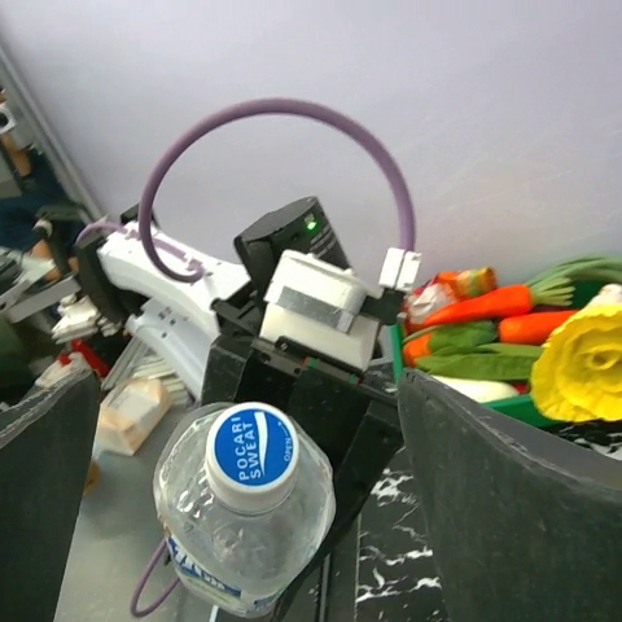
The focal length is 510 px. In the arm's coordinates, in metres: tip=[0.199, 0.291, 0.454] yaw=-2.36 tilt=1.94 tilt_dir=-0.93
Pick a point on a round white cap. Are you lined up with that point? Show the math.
Round white cap: pixel (250, 460)
Spot straight below the gripper: (282, 446)
Offset right in the image ≈ -0.011 m
Offset up in the image ≈ -0.004 m
Image right, in the arm's axes = (cos(yaw), sin(yaw)) = (cos(-2.36), sin(-2.36)) = (-0.710, -0.704)
Image up, in the arm's axes = (-sin(yaw), cos(yaw)) = (0.704, -0.710)
Move = offset right * image right + offset up * image up = -0.011 * (-0.710, -0.704) + (-0.004) * (0.704, -0.710) = (0.005, 0.011) m
Goal = tip + move = (0.199, 0.291) + (0.005, 0.011) = (0.204, 0.302) m
Distance to move = sqrt(0.005^2 + 0.011^2) = 0.012 m
Lined up (within 0.02 m)? 0.012 < 0.02, so yes
